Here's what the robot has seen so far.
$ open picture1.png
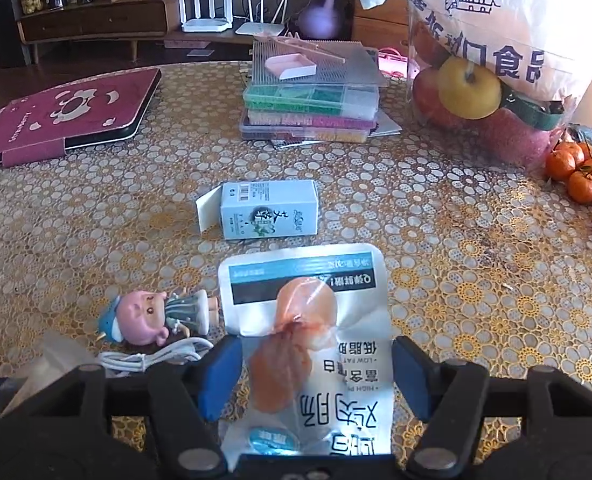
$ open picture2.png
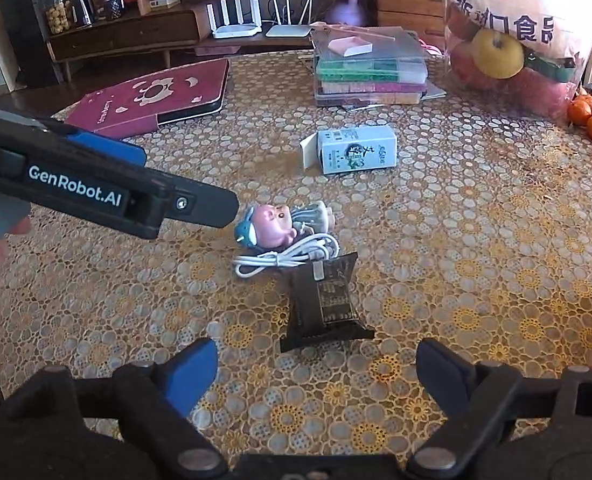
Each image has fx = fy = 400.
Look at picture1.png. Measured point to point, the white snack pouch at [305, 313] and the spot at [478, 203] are 26 centimetres apart.
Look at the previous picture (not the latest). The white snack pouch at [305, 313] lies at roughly 15 centimetres from the camera.
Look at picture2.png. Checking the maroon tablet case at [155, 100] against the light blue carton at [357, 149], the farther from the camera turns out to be the maroon tablet case.
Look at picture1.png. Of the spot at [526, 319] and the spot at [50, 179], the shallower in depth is the spot at [526, 319].
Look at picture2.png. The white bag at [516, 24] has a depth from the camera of 34 centimetres.
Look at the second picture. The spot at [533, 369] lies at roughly 21 centimetres from the camera.
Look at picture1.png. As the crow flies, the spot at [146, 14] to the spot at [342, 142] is 165 centimetres.
